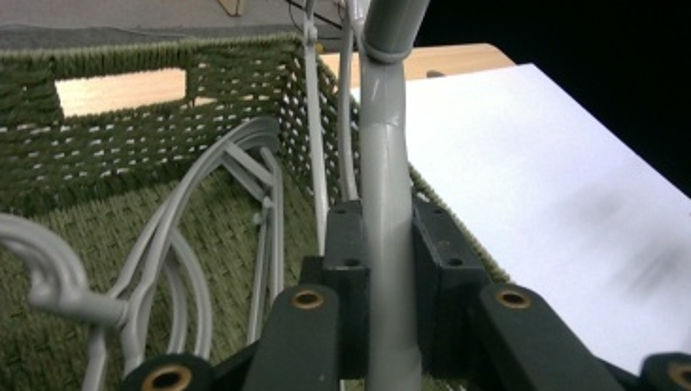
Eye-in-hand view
Input: Give me the depth of point (625, 53).
Output: Maybe 1038 mm.
Input: Of point (369, 235) and point (505, 163), which one is farther from the camera?
Output: Point (505, 163).
Input: So how far away from us is point (29, 135) in this picture?
Output: About 254 mm.
